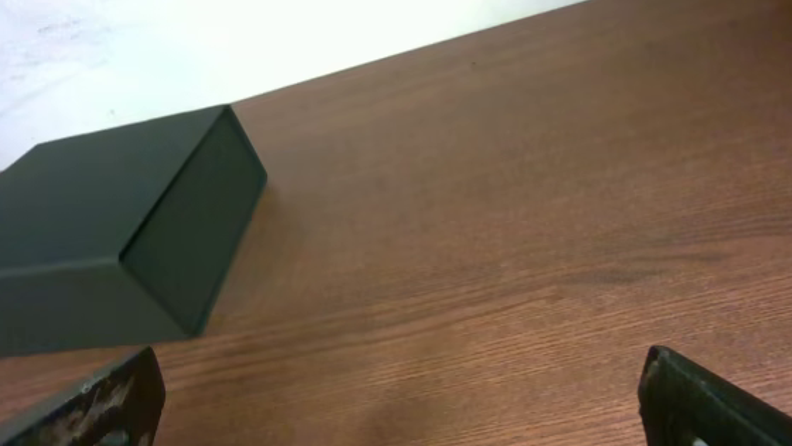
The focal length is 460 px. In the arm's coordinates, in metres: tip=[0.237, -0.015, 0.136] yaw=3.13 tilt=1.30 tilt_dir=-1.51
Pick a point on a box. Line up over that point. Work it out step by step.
Box: pixel (101, 231)
Spot straight below the gripper: below the image
Error right in the image ≈ -0.211 m
Error up in the image ≈ 0.152 m
Image right, in the arm's axes = (cos(yaw), sin(yaw)) = (cos(3.13), sin(3.13)) = (-1.000, 0.012)
Image up, in the arm's axes = (-sin(yaw), cos(yaw)) = (-0.012, -1.000)
Move = error right * image right + error up * image up = -0.211 * (-1.000, 0.012) + 0.152 * (-0.012, -1.000) = (0.209, -0.155) m
New position = tip + move = (0.237, -0.015) + (0.209, -0.155) = (0.446, -0.170) m
Length of the move = sqrt(0.209^2 + (-0.155)^2) = 0.260 m
Lined up before the move (within 0.02 m)? 0.260 >= 0.02, so no
